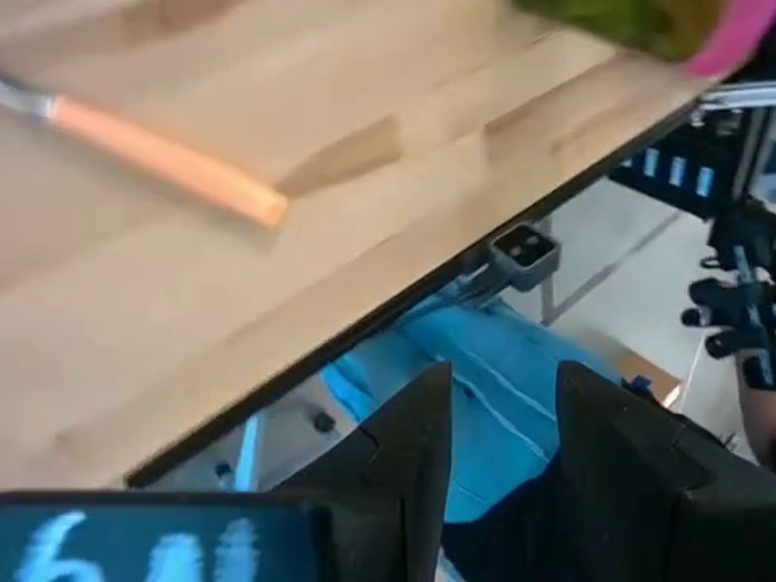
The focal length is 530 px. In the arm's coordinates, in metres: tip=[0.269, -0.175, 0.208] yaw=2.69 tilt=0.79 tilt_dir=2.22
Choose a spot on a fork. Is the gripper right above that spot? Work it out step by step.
Fork: at (154, 152)
Where the gripper would land: (162, 114)
Gap right in the picture: about -0.010 m
Gap up in the picture: about -0.017 m
Picture right, in the arm's axes = (cos(yaw), sin(yaw)) = (cos(2.69), sin(2.69)) = (-0.900, 0.436)
Picture up, in the arm's axes = (-sin(yaw), cos(yaw)) = (-0.436, -0.900)
Move = gap right * picture right + gap up * picture up = -0.010 * (-0.900, 0.436) + (-0.017) * (-0.436, -0.900) = (0.016, 0.011) m
New position = tip + move = (0.269, -0.175) + (0.016, 0.011) = (0.285, -0.164) m
Distance to move = sqrt(0.016^2 + 0.011^2) = 0.019 m
Lined up (within 0.02 m)? 0.019 < 0.02, so yes
